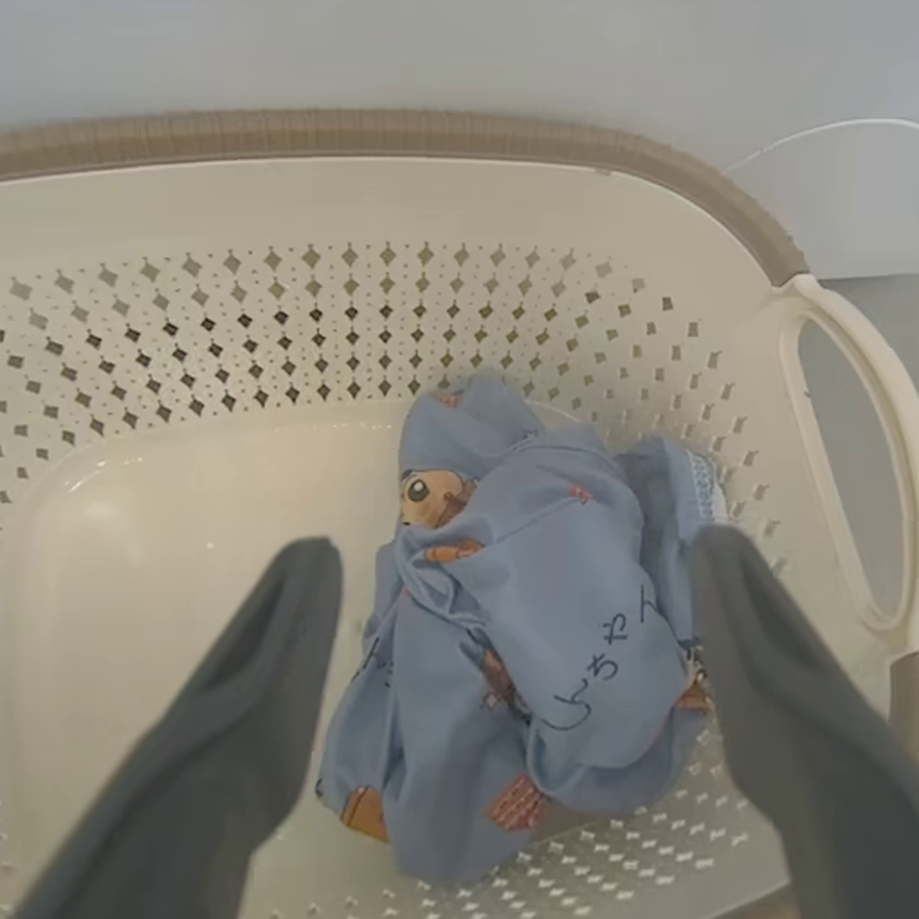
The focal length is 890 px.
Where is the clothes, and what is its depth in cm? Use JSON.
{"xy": [525, 638], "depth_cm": 25.4}
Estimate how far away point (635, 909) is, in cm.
22.7
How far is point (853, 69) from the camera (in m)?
0.292
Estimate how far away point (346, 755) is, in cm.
28.3
